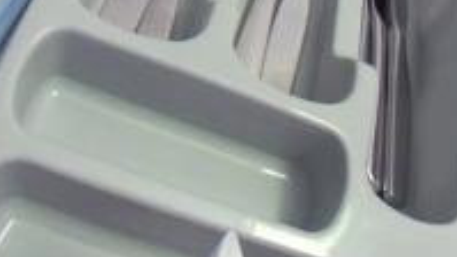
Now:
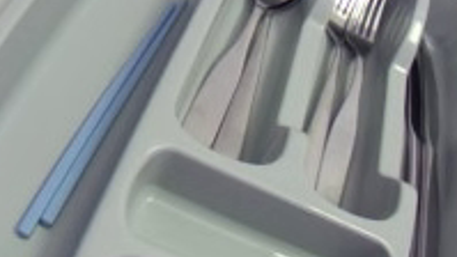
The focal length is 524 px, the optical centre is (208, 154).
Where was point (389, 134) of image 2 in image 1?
[345, 12]
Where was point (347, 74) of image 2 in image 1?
out of view
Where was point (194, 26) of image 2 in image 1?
out of view
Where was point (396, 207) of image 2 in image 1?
[351, 89]
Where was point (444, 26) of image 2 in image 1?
out of view
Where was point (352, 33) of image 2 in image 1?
out of view
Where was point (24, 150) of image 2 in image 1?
out of view
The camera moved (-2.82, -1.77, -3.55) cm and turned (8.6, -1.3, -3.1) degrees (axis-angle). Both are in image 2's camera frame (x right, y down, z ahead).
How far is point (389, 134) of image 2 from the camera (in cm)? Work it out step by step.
Match in image 1: (345, 12)
Lens distortion: too large to triangulate
Depth by eye ≈ 29.5 cm
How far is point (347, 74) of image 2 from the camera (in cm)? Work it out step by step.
Match in image 1: out of view, so can't triangulate
Depth by eye ≈ 33.6 cm
